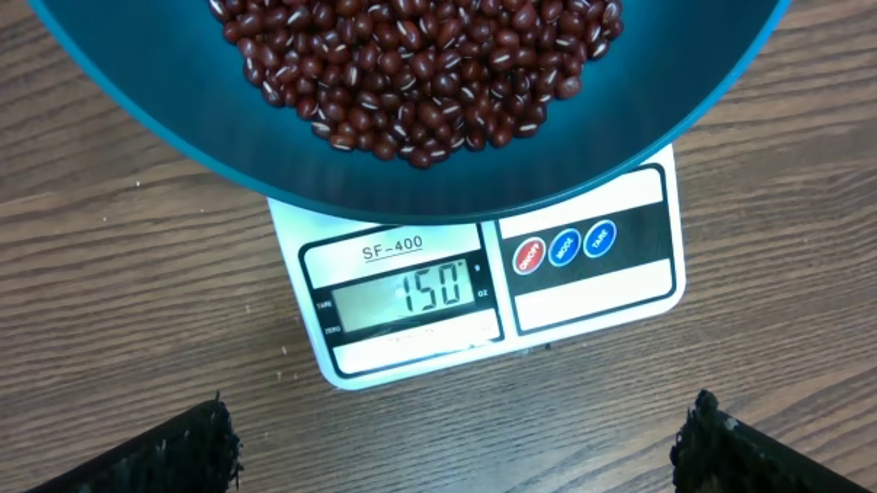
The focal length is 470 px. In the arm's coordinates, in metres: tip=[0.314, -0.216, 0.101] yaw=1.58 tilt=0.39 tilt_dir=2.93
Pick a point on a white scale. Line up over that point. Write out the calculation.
White scale: pixel (428, 298)
Spot straight below the gripper: (444, 329)
Error right in the picture ≈ -0.006 m
Error up in the picture ≈ 0.013 m
Picture right, in the arm's axes = (cos(yaw), sin(yaw)) = (cos(1.58), sin(1.58)) = (-0.009, 1.000)
Picture up, in the arm's axes = (-sin(yaw), cos(yaw)) = (-1.000, -0.009)
Move = error right × picture right + error up × picture up = -0.006 × (-0.009, 1.000) + 0.013 × (-1.000, -0.009) = (-0.013, -0.006) m
New position = tip + move = (0.314, -0.216) + (-0.013, -0.006) = (0.301, -0.222) m
Length of the move = √((-0.013)² + (-0.006)²) = 0.014 m
Lined up before the move (within 0.02 m)? 0.014 < 0.02, so yes
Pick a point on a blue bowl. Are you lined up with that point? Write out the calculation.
Blue bowl: pixel (147, 45)
Spot straight below the gripper: (444, 329)
Error right in the picture ≈ -0.071 m
Error up in the picture ≈ 0.083 m
Picture right, in the arm's axes = (cos(yaw), sin(yaw)) = (cos(1.58), sin(1.58)) = (-0.009, 1.000)
Picture up, in the arm's axes = (-sin(yaw), cos(yaw)) = (-1.000, -0.009)
Move = error right × picture right + error up × picture up = -0.071 × (-0.009, 1.000) + 0.083 × (-1.000, -0.009) = (-0.082, -0.072) m
New position = tip + move = (0.314, -0.216) + (-0.082, -0.072) = (0.232, -0.288) m
Length of the move = √((-0.082)² + (-0.072)²) = 0.109 m
Lined up (within 0.02 m)? 0.109 ≥ 0.02, so no
